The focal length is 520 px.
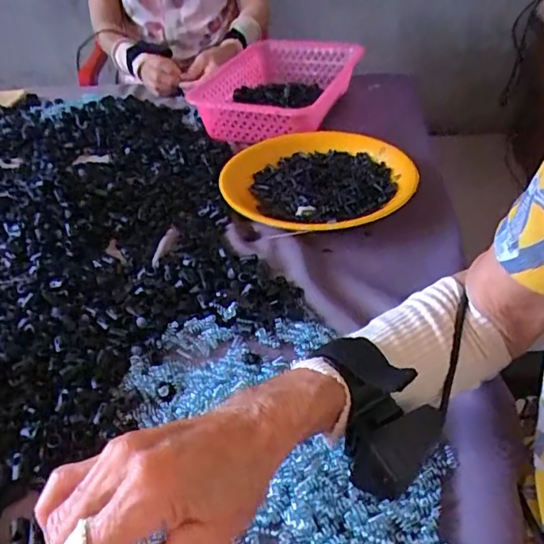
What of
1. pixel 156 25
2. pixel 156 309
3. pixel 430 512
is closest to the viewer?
pixel 430 512

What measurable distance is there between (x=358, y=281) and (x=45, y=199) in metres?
0.400

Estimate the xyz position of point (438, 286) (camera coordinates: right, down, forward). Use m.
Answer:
(0.123, 0.011, 0.385)

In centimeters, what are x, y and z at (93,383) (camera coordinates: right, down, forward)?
(-15.2, 9.5, 44.6)

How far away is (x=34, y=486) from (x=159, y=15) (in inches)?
41.35

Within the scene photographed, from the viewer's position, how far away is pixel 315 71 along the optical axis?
3.201 feet

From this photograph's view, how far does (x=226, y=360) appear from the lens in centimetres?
47.1

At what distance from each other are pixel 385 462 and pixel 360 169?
46.9 cm

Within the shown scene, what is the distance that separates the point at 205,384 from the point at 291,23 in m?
0.956

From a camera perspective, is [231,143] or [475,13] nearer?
[231,143]

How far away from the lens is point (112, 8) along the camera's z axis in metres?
1.370

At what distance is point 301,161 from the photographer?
0.724 meters

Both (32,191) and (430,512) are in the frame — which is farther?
(32,191)

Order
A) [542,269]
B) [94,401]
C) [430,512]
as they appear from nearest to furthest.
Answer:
1. [542,269]
2. [430,512]
3. [94,401]

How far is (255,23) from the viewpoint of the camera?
1.102m

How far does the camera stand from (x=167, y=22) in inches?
43.97

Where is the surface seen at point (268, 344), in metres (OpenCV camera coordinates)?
(-0.003, 0.068, 0.490)

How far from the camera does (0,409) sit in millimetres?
429

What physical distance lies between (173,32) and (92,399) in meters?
0.936

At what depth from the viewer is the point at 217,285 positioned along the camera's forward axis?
0.544 m

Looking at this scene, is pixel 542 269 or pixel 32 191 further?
pixel 32 191

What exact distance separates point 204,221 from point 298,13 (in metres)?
0.713

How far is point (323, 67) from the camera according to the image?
96.8 cm
